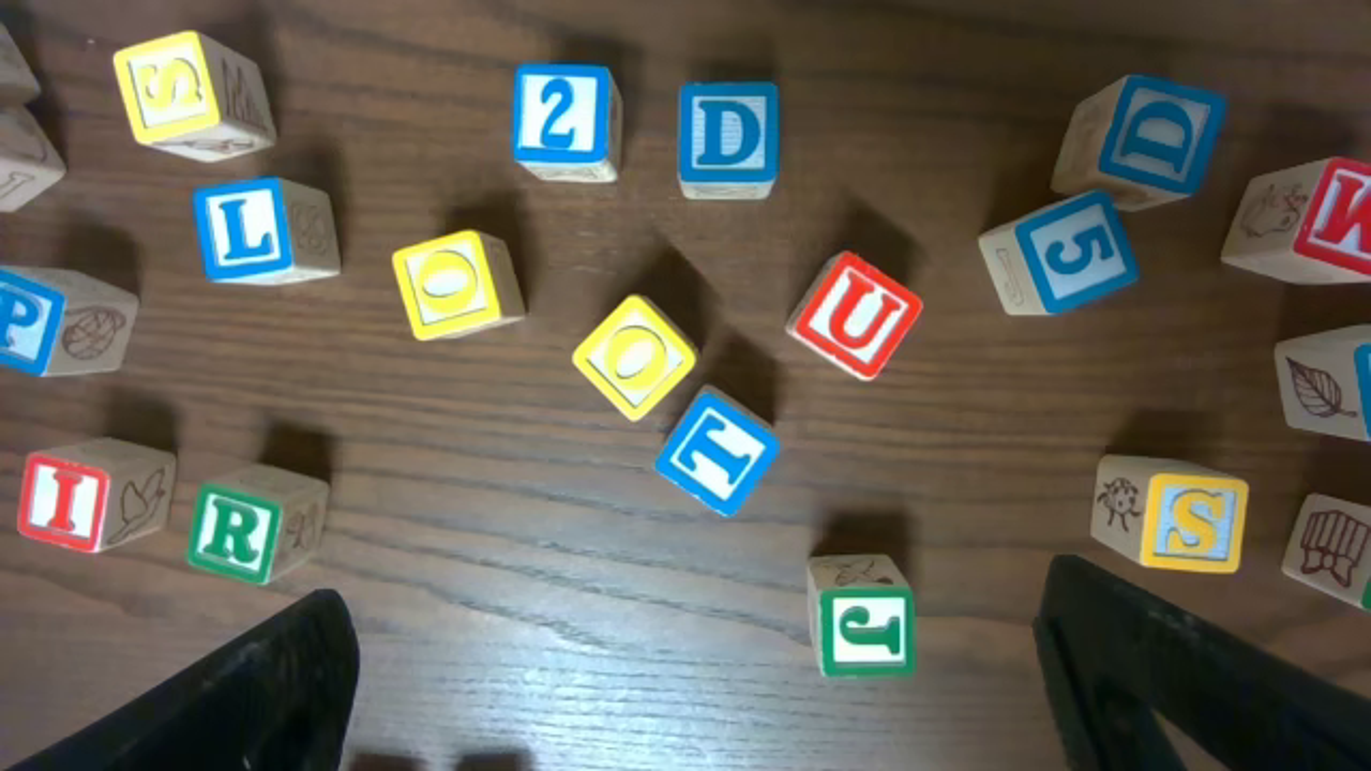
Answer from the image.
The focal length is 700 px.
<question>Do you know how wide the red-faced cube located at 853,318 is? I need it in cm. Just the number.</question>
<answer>3.2</answer>
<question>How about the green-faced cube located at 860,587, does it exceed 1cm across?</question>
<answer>yes</answer>
